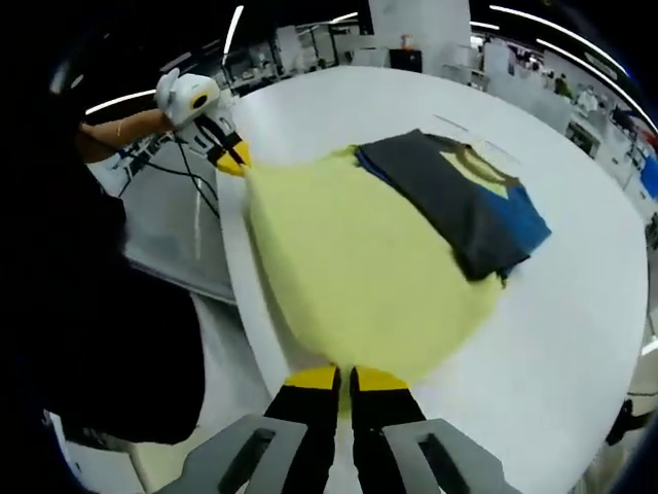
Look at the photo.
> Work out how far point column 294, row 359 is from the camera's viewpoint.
Looks like 7.6 inches.
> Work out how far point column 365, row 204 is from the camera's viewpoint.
Looks like 11.0 inches.
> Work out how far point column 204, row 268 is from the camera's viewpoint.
Looks like 10.1 inches.
